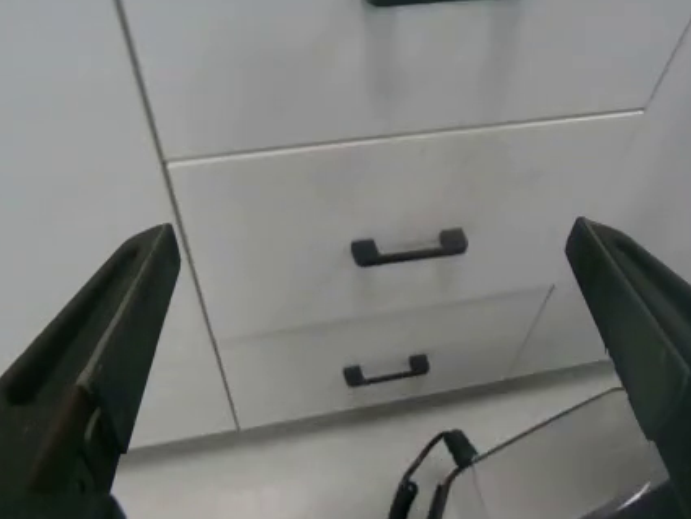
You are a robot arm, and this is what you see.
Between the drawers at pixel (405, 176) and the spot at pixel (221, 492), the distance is 54.1 cm.
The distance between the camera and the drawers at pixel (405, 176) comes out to 44.9 cm.
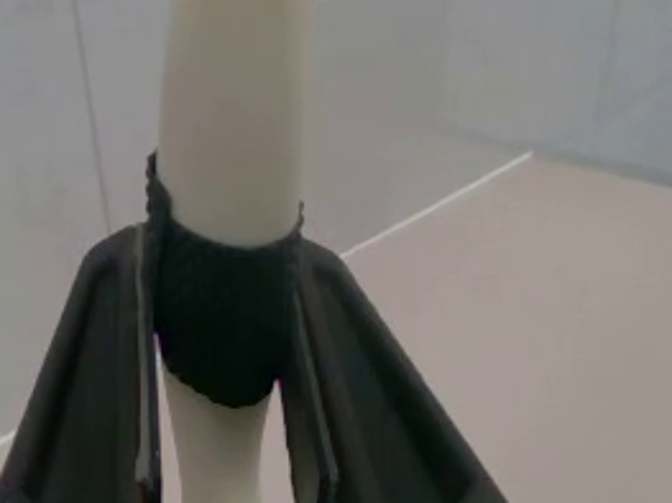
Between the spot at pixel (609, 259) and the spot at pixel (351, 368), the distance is 72.3 cm.
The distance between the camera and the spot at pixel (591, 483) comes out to 53.9 cm.
